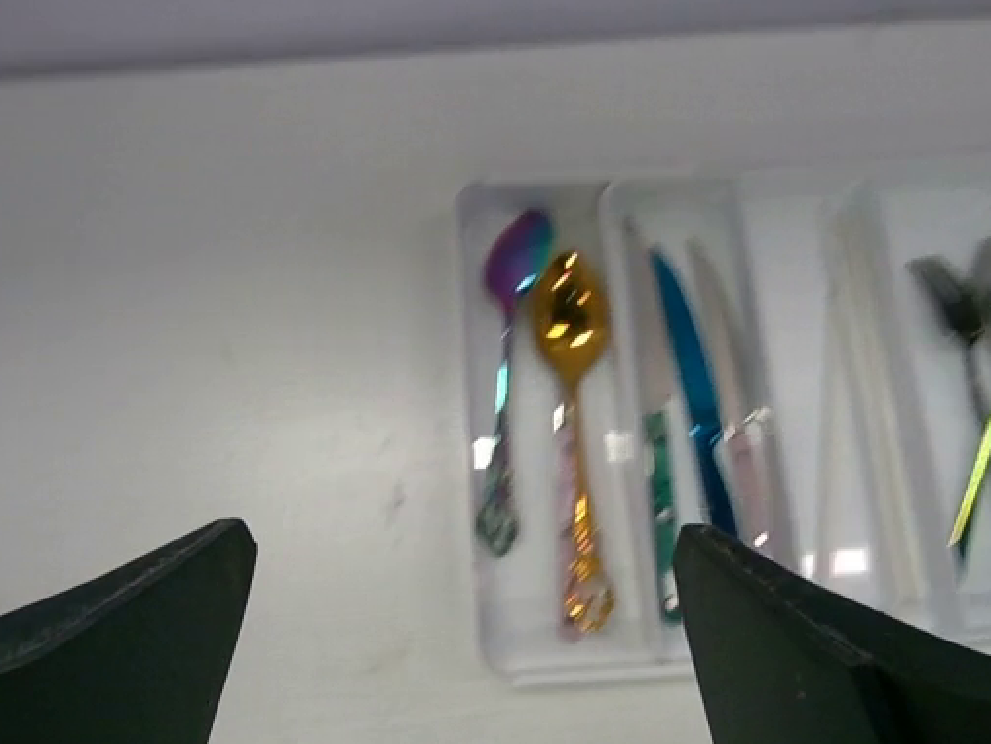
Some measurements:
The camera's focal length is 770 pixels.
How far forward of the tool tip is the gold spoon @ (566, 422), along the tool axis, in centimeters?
That'd be 19.7 centimeters.

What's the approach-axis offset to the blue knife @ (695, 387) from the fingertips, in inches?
Around 8.6 inches forward.

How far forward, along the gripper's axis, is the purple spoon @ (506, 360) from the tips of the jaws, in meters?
0.229 meters forward.

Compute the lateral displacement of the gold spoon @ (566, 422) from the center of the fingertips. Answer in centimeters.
For the gold spoon @ (566, 422): 4.5 centimeters to the right.

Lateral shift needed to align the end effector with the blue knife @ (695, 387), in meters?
0.118 meters to the right.

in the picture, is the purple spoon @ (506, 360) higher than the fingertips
Yes.

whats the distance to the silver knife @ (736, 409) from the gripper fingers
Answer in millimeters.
I'd put it at 315 millimeters.

